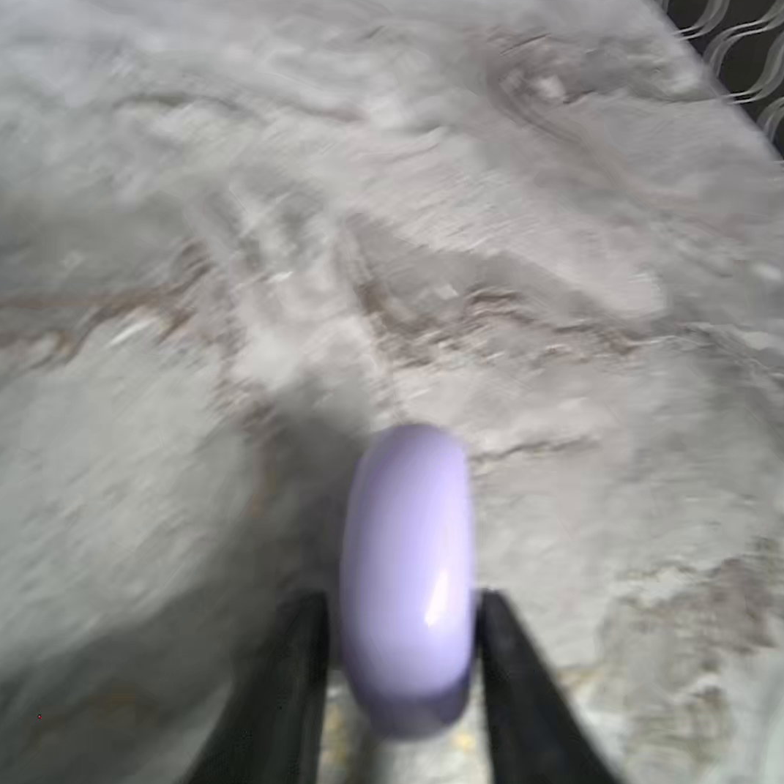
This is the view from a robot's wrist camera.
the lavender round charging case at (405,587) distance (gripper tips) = 0.030 metres
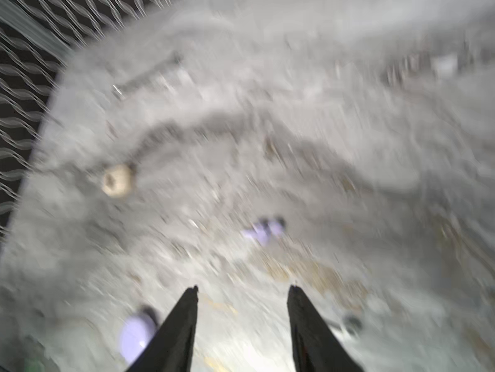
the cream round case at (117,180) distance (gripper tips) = 0.320 metres
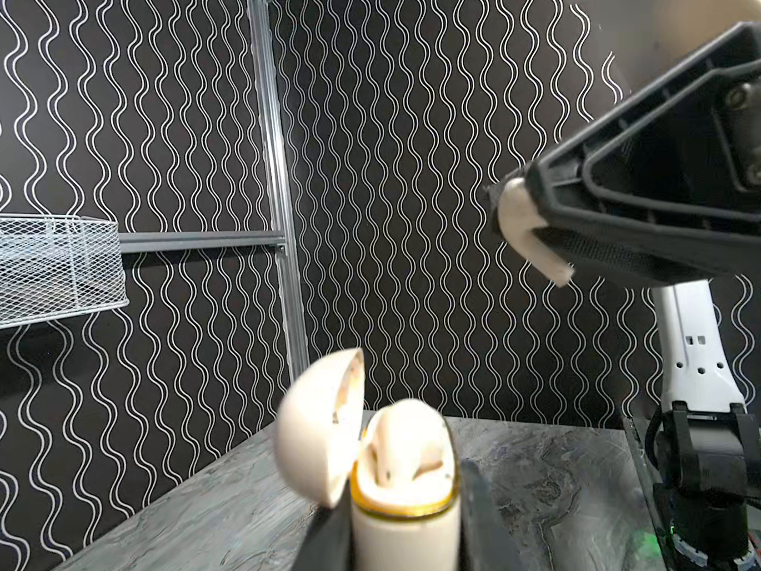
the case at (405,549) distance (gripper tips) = 0.032 metres
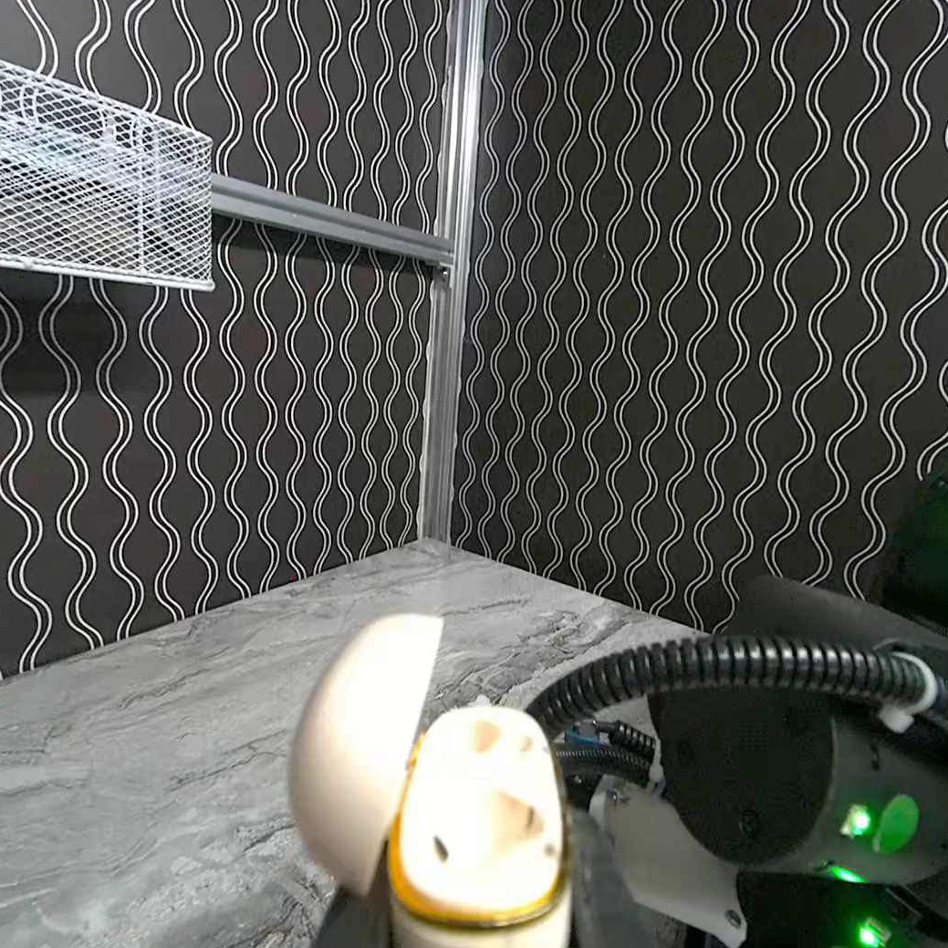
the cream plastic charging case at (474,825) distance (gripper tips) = 0.028 metres
